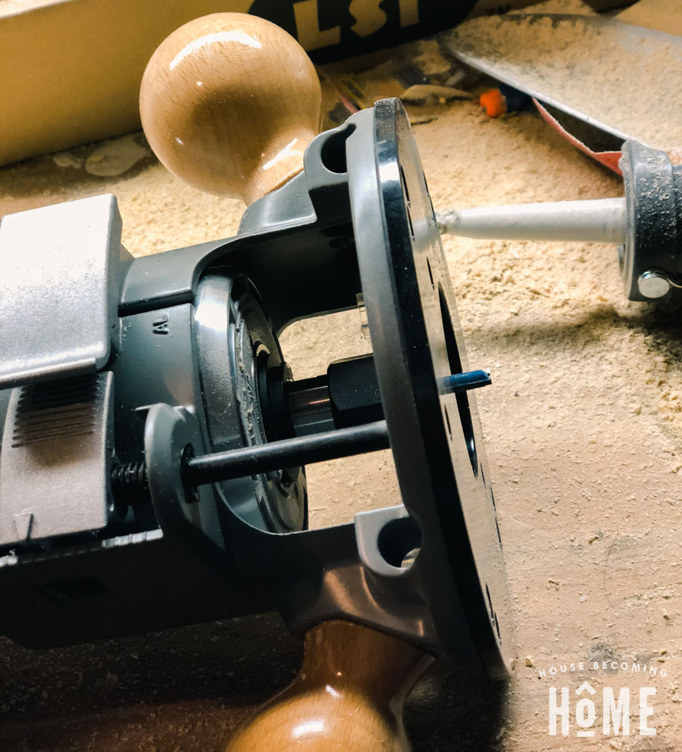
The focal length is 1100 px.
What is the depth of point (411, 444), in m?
0.207
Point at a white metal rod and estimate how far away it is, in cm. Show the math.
Position in the image: (541, 221)
Edge pixels: (438, 223), (624, 219)
Apparent size = √((624 − 438)² + (223 − 219)²) = 186 px
Actual size ≈ 5.8 cm
Distance = focal length × actual size ÷ apparent size = 1100 × 5.8 ÷ 186 = 34.3 cm
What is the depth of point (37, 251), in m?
0.251
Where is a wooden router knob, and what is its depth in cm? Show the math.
Position in the image: (230, 104)
Edge pixels: (192, 20), (270, 190)
Apparent size = √((270 − 192)² + (190 − 20)²) = 187 px
Actual size ≈ 5.2 cm
Distance = focal length × actual size ÷ apparent size = 1100 × 5.2 ÷ 187 = 30.6 cm
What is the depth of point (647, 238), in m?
0.316
